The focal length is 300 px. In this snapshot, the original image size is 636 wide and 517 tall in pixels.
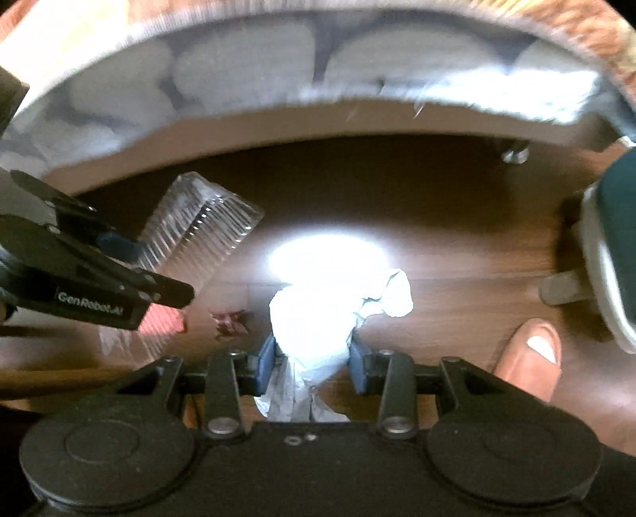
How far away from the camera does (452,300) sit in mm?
404

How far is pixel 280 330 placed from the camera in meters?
0.128

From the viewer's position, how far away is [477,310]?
396mm

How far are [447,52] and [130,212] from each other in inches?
23.15

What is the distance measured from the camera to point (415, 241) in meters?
0.423

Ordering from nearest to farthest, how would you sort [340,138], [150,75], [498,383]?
1. [498,383]
2. [150,75]
3. [340,138]

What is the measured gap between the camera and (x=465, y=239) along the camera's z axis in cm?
41.2

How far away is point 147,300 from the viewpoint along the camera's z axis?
154mm

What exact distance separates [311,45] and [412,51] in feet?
0.208

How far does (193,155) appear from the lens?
27.8 centimetres

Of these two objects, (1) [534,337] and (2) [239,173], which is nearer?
(1) [534,337]

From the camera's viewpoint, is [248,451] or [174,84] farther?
[174,84]

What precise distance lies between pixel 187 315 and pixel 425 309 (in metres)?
0.375

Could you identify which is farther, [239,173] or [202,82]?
[239,173]

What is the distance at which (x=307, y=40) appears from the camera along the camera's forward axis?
14.0 cm

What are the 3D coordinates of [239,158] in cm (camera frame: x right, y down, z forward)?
(-13.1, -20.2, 48.5)

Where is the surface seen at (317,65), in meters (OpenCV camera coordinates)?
(0.003, -0.137, 0.161)

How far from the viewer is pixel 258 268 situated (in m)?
0.451

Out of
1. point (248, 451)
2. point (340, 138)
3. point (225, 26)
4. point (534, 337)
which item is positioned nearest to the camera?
point (248, 451)

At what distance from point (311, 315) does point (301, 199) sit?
1.170ft

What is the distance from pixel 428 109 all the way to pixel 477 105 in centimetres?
4.1

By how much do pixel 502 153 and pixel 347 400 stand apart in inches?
19.03

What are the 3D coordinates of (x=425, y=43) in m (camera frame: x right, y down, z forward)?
(0.070, -0.142, 0.133)
